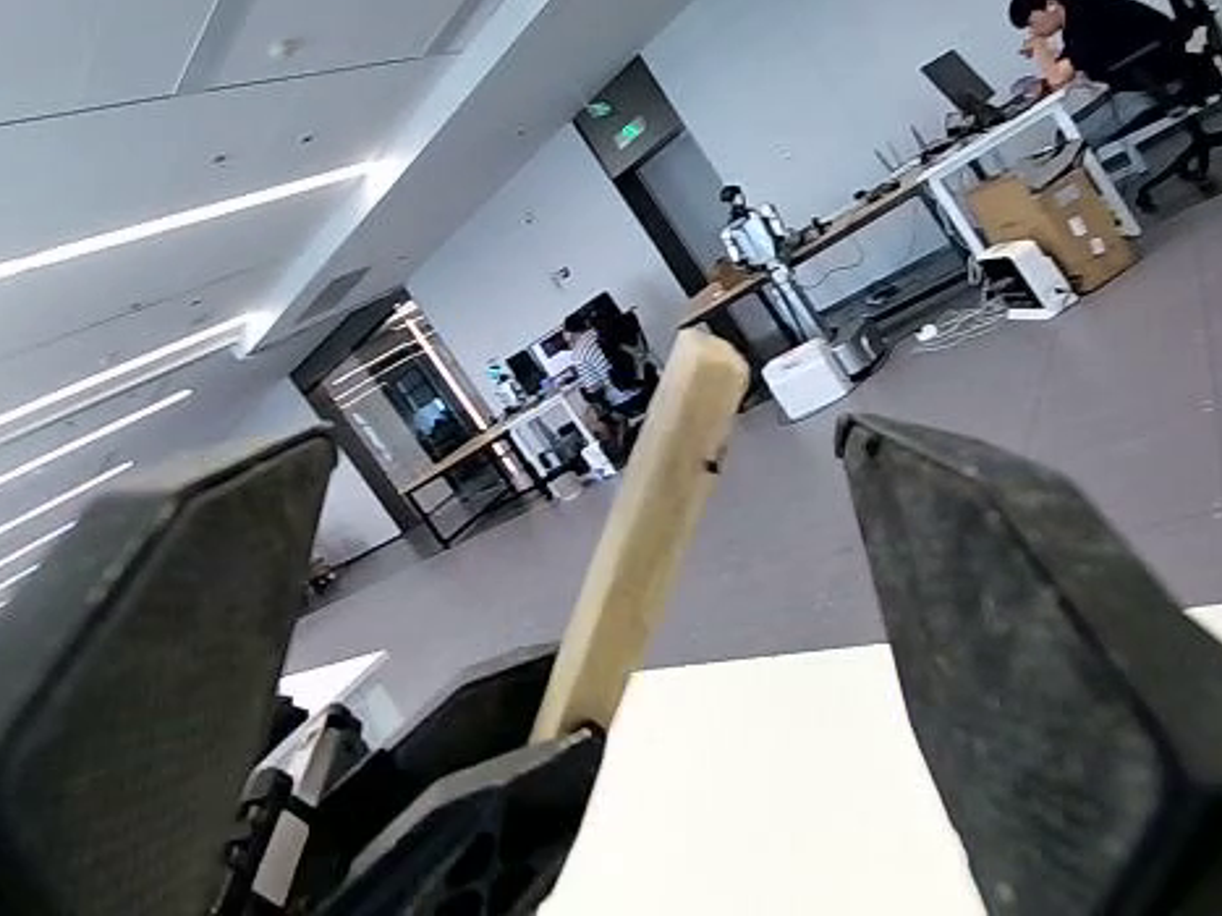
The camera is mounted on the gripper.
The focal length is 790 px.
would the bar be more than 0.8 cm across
yes
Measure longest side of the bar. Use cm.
9.9
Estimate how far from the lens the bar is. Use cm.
17.7
